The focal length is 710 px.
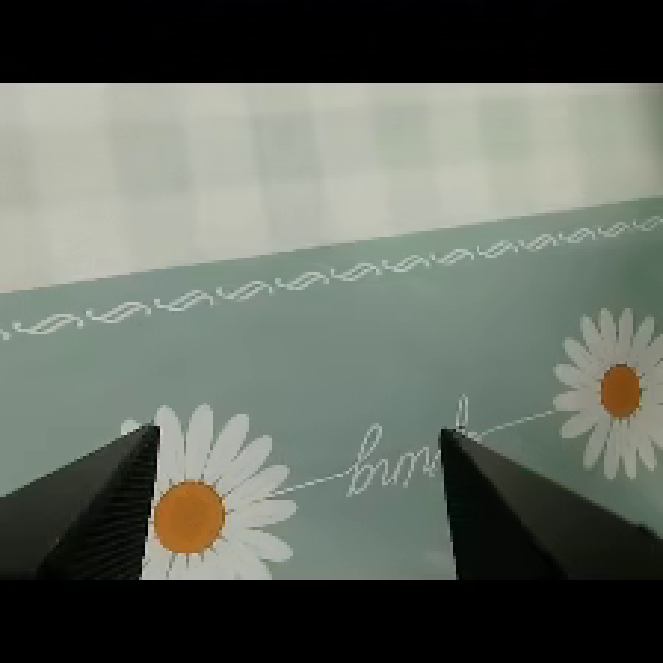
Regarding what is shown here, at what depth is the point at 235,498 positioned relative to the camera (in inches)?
14.90

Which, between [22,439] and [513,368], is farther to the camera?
[513,368]

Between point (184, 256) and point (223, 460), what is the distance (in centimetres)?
11.0

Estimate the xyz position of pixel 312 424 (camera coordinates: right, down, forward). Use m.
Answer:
(0.002, 0.046, 0.398)

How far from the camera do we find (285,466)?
0.391m

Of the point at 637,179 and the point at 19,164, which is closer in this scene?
the point at 19,164

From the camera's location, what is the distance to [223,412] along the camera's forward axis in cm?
37.9

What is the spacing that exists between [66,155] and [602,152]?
0.354 m

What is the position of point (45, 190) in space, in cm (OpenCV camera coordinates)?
(-12.9, -7.5, 34.8)

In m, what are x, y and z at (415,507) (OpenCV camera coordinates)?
(0.063, 0.098, 0.421)

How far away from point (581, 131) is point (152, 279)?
0.312 m

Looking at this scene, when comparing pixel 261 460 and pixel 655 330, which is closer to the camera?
pixel 261 460

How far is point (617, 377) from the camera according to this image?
1.599 ft

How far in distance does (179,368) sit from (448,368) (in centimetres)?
16.6

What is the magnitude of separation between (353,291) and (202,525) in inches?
6.10

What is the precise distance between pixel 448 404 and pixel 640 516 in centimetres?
17.3

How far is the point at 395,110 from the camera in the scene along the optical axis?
426mm

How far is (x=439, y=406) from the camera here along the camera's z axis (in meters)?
0.431

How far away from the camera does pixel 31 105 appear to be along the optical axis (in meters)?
0.346

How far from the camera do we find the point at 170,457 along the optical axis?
366mm

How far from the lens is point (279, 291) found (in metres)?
0.395
